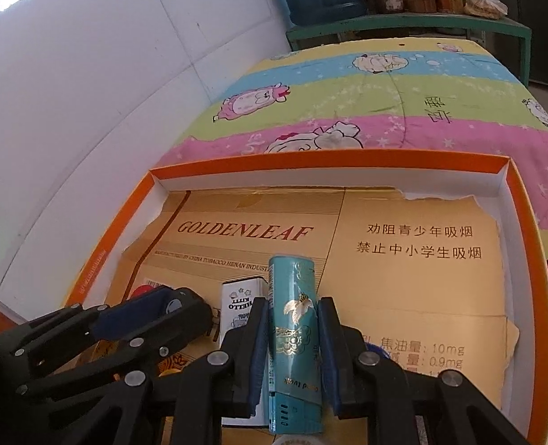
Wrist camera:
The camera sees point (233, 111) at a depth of 36.8cm.
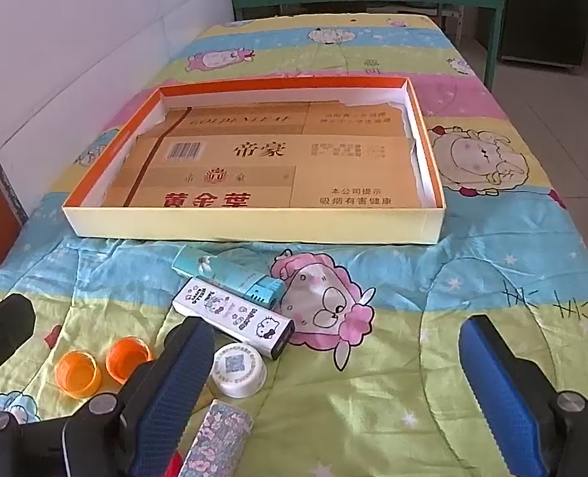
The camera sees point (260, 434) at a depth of 19.4cm.
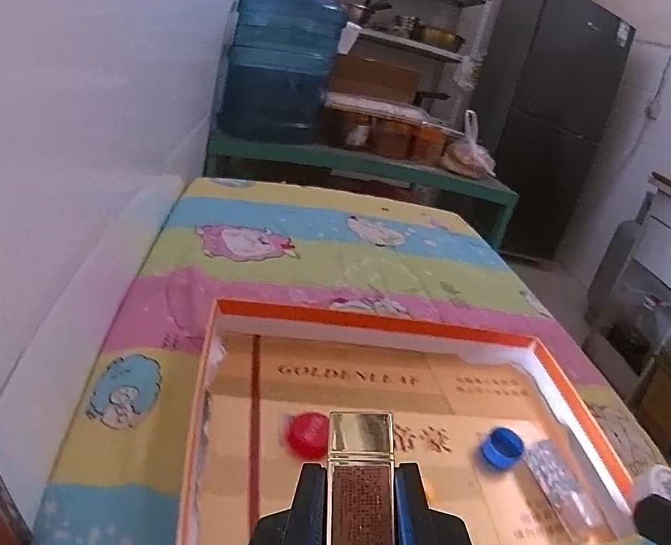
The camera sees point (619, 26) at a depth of 169.7cm.
